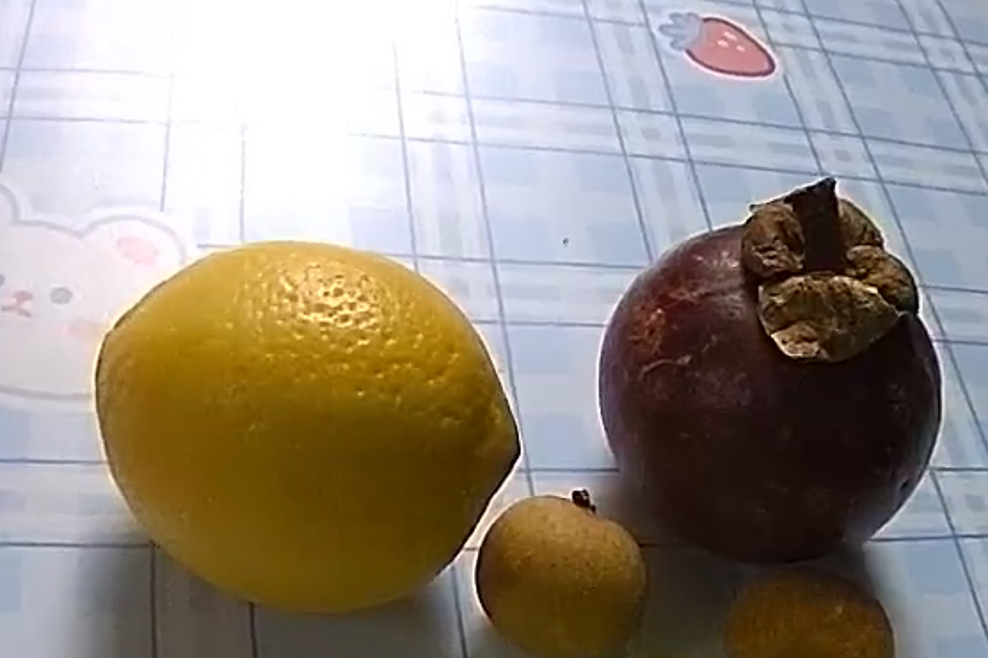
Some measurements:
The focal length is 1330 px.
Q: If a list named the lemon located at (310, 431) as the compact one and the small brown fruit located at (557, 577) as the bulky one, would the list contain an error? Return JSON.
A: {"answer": "yes"}
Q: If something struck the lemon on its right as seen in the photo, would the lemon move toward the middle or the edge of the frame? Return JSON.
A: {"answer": "the edge"}
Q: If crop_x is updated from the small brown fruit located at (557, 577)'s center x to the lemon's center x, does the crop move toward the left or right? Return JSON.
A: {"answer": "left"}
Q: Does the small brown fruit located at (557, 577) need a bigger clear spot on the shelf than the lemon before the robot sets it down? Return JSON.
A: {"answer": "no"}
